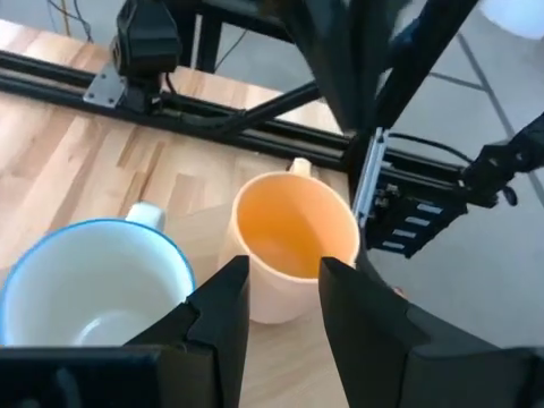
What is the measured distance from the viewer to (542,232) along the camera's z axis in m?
2.16

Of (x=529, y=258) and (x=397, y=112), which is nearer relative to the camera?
(x=397, y=112)

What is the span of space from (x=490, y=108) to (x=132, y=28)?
10.155 ft

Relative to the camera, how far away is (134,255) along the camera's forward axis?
0.617 feet

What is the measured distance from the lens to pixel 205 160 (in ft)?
1.88

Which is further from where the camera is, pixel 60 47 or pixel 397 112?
pixel 60 47

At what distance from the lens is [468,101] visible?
2.86m

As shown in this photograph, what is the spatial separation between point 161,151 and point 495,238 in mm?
2012

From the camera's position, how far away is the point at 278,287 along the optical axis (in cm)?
22.0

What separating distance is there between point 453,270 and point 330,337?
75.03 inches

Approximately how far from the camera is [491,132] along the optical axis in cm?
267.0

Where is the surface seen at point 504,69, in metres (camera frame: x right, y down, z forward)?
(2.125, -1.228, 3.458)

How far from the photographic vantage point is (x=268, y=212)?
10.64 inches

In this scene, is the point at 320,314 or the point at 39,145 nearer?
the point at 320,314

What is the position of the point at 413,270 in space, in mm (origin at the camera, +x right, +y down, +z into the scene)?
(641, 303, 1703)

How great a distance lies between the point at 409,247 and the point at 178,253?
65.9cm

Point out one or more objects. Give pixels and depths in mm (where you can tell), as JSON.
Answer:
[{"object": "whitish mug", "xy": [96, 288]}, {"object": "orange mug", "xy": [291, 240], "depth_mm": 285}]

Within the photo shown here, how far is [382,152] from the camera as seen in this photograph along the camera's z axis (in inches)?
22.65
